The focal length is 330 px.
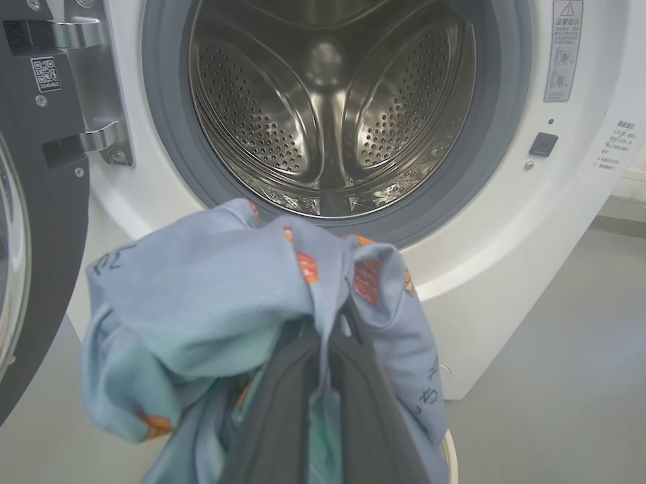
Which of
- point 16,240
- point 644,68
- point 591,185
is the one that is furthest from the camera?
point 591,185

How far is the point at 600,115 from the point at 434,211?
0.17m

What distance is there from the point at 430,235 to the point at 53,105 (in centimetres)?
34.8

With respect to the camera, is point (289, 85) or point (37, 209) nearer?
point (37, 209)

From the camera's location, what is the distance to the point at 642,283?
0.99 metres

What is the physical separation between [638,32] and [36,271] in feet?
1.61

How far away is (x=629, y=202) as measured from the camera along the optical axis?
53.97 inches

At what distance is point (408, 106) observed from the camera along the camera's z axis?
0.60 m

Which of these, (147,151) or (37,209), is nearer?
(37,209)

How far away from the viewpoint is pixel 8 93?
0.616ft

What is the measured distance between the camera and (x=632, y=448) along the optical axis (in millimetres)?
550

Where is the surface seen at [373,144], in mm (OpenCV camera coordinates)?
(96, -186, 632)

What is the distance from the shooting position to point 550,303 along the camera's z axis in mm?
845

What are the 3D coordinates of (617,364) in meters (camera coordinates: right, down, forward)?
(0.650, 0.272, 0.704)

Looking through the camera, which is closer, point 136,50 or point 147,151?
point 136,50

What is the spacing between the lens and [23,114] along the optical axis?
0.654 ft

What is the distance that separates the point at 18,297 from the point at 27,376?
74 mm

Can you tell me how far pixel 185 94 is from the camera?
27.9 centimetres

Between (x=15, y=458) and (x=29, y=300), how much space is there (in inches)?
14.07

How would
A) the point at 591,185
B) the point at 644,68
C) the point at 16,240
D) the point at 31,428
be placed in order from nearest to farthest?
the point at 16,240 < the point at 644,68 < the point at 591,185 < the point at 31,428

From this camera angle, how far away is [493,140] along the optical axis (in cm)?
30.7

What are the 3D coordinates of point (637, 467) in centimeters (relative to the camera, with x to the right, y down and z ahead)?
(52.6, 37.9, 52.1)

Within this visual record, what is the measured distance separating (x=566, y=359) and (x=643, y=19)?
2.257ft
